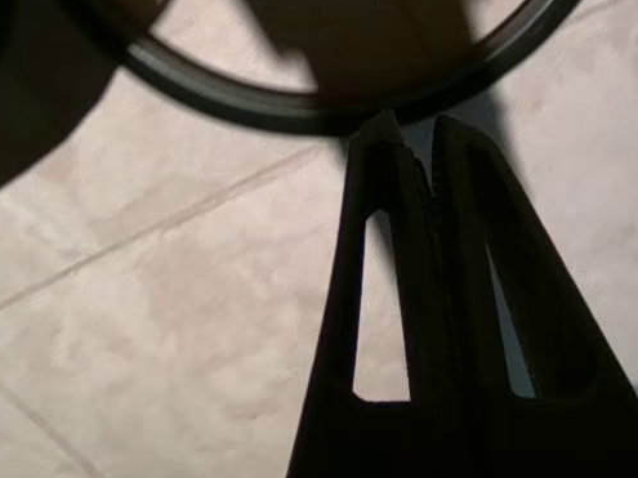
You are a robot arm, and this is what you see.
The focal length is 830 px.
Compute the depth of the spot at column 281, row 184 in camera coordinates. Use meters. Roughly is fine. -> Around 0.42 meters.
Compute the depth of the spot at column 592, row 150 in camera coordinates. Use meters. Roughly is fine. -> Around 0.42 meters.
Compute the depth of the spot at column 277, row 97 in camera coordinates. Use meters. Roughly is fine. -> Around 0.39 meters.
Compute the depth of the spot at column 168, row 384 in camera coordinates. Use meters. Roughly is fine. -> Around 0.50 meters.
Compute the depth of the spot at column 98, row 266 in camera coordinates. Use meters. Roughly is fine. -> Around 0.45 meters.
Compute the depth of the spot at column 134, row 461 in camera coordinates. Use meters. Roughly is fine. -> Around 0.53 meters.
